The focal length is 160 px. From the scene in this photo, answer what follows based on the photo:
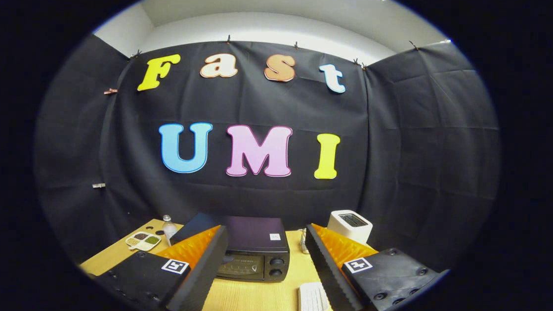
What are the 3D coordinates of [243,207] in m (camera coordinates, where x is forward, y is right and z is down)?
(0.843, -0.178, 0.333)

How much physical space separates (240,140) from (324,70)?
0.768 meters

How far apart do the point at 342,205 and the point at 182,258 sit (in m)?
1.050

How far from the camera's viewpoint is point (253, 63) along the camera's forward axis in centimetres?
83.7

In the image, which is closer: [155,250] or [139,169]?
[155,250]

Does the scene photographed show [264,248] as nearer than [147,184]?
Yes

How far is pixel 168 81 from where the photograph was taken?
742 millimetres

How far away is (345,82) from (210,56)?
91.8cm

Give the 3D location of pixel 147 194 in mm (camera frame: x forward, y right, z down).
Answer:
(700, -753, 257)

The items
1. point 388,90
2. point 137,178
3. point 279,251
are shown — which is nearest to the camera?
point 279,251

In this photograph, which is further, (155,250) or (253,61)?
(253,61)

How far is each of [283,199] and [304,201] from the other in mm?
129

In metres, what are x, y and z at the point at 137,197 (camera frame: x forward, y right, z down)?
(0.687, -0.843, 0.284)

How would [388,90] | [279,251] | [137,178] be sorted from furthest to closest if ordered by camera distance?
[388,90], [137,178], [279,251]

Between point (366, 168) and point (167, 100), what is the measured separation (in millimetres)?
1362

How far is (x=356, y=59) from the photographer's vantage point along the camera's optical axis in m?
0.977

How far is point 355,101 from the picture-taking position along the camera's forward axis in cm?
97.4

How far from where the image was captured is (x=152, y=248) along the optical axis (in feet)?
1.379

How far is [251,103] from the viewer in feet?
2.775

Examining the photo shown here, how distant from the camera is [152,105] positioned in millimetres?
726

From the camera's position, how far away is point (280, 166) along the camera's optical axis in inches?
34.84

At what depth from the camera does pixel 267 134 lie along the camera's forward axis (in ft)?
2.857

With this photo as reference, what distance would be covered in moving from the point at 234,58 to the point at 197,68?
0.241 metres
